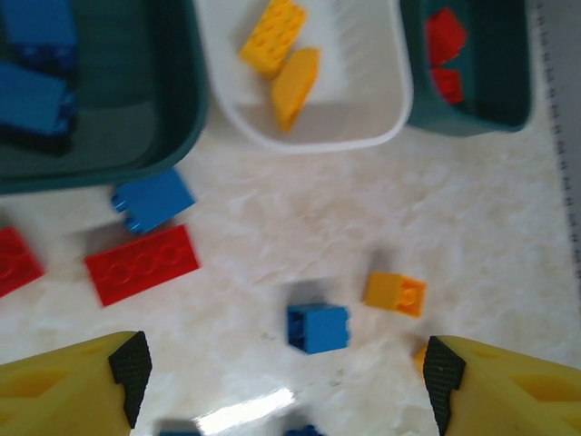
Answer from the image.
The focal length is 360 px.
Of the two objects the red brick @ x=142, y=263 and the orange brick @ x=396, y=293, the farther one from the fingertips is the orange brick.
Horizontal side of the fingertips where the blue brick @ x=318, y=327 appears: right
